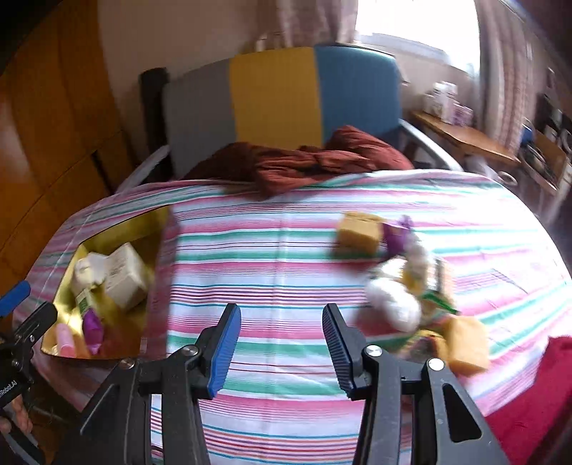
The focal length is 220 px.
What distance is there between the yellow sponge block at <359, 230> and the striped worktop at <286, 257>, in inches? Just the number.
4.3

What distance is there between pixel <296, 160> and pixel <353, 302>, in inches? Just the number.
11.9

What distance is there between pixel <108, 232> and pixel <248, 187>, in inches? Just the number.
12.8

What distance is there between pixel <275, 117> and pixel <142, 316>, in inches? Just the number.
34.9

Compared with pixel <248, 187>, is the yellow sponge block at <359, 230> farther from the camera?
No

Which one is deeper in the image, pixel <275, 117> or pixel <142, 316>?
pixel <275, 117>

